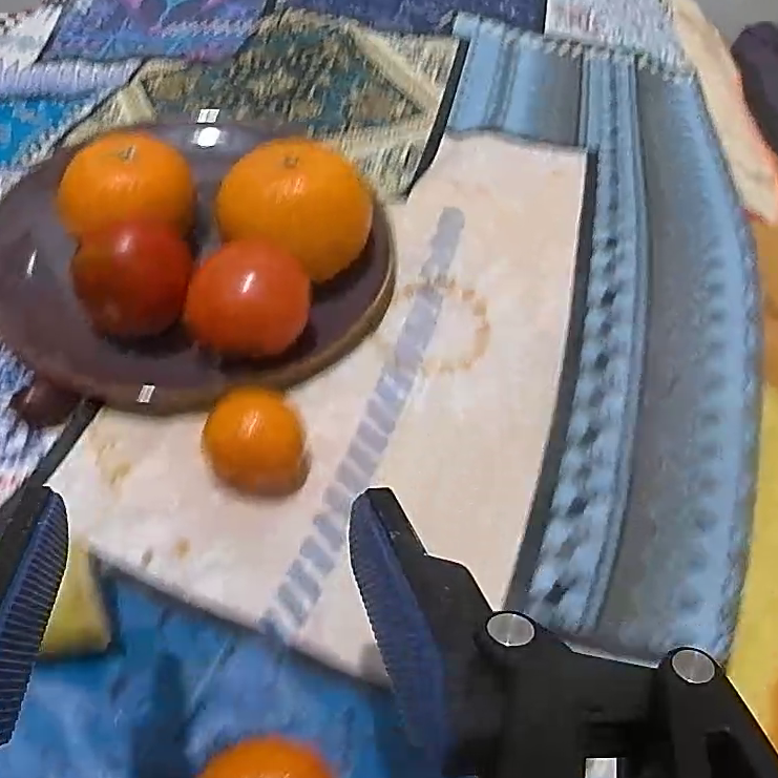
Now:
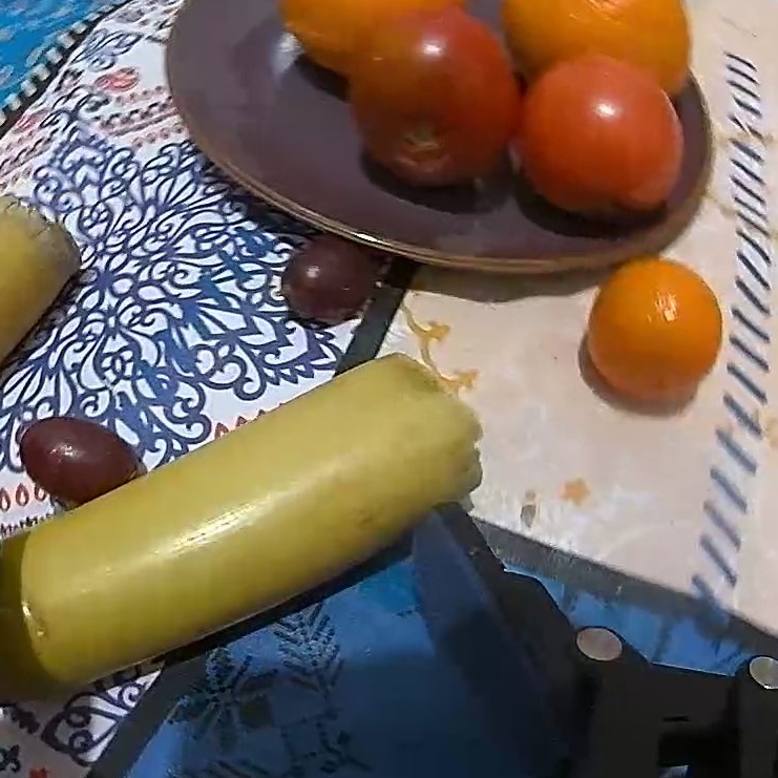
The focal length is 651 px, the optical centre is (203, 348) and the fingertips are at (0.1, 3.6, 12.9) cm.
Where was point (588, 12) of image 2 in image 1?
[264, 205]
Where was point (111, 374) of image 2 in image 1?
out of view
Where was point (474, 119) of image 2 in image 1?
[146, 296]
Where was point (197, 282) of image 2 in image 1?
out of view
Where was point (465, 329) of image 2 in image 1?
[132, 437]
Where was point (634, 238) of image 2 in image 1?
[275, 372]
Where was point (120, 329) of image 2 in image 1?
out of view
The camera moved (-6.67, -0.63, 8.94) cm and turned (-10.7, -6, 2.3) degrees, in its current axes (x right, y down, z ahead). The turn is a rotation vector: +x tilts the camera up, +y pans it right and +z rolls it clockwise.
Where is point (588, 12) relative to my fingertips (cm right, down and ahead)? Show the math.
In image 1: (264, 205)
Lens distortion: too large to triangulate
Depth by eye ≈ 14.9 cm
Right of the camera ≈ 11.5 cm
Down from the camera ≈ -10.0 cm
From the fingertips = (right, down, depth) - fingertips = (11.5, -10.0, 14.9) - (0.1, 3.6, 12.9) = (11.4, -13.6, 2.0) cm
If I closed now, would that point be between the fingertips? no
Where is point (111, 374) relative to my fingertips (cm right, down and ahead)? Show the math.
In image 1: out of view, so can't triangulate
Depth by eye ≈ 16.4 cm
Right of the camera = (x - centre x) · depth / focal length = (111 - 203) · 16.4 / 651 = -2.3 cm
Down from the camera = (y - centre y) · depth / focal length = (374 - 348) · 16.4 / 651 = 0.7 cm
From the fingertips = (right, down, depth) - fingertips = (-2.3, 0.7, 16.4) - (0.1, 3.6, 12.9) = (-2.4, -2.9, 3.5) cm
If I closed now, would that point be between the fingertips? no
